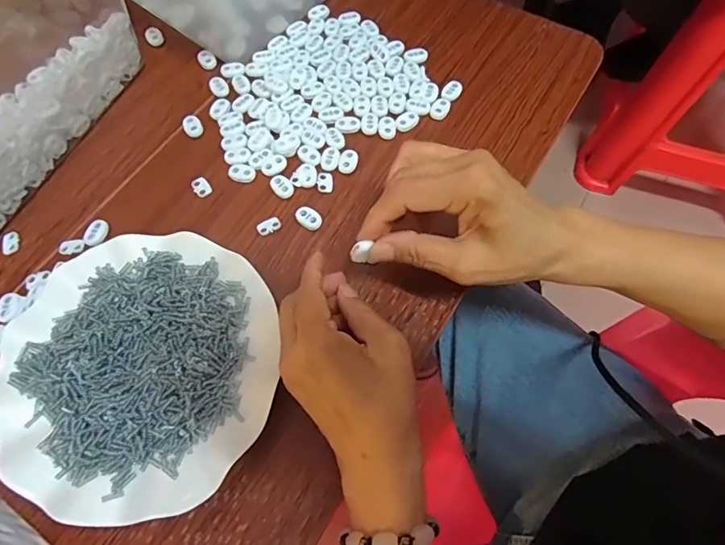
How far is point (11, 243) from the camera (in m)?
0.362
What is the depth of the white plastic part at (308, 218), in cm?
36.4
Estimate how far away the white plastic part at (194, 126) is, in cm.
40.6
